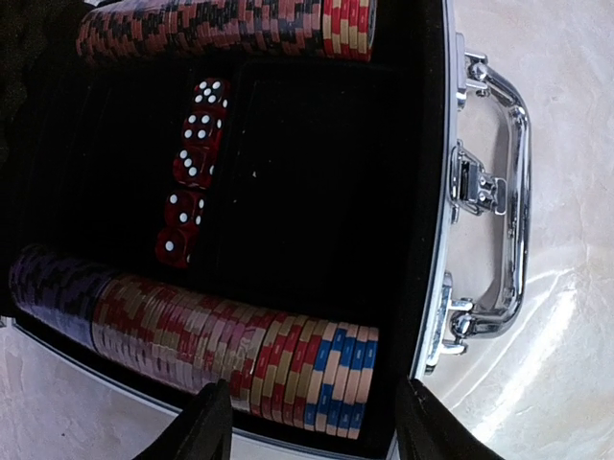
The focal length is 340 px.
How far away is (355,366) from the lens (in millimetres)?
93

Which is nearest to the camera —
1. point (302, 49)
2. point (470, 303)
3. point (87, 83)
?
point (470, 303)

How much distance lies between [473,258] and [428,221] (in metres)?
0.041

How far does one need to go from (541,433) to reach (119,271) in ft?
0.670

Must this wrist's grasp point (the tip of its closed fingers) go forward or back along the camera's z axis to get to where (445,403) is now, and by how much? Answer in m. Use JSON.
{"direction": "forward", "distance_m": 0.029}

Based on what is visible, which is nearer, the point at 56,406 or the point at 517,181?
the point at 517,181

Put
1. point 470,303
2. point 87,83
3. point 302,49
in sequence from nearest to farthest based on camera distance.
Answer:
point 470,303, point 302,49, point 87,83

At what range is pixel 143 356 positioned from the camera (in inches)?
4.10

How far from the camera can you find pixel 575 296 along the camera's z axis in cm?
11.7

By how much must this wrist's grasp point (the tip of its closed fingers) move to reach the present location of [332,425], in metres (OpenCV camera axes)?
(0.006, 0.008, -0.003)

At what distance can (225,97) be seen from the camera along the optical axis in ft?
0.443

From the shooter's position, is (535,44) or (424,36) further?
(535,44)

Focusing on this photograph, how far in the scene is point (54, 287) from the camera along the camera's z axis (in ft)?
0.378

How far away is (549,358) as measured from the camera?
116 millimetres

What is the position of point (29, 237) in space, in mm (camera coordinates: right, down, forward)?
(-145, 3, 134)

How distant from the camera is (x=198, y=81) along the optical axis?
0.450 feet

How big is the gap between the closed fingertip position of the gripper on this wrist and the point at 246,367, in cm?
2.2

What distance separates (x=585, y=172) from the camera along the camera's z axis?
0.397ft

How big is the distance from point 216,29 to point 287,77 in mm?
38

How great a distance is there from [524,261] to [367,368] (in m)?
0.078

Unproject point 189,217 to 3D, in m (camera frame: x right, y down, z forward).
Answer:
(-0.048, -0.005, 0.131)

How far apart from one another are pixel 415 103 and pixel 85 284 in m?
0.144

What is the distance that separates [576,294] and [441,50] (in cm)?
11.9

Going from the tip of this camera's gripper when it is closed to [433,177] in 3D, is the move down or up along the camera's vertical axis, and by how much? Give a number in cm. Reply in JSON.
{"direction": "up", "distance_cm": 6.8}

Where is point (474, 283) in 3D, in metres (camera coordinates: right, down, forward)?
(0.068, 0.021, 0.126)

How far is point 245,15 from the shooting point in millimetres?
116

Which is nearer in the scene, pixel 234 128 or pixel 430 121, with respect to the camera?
pixel 430 121
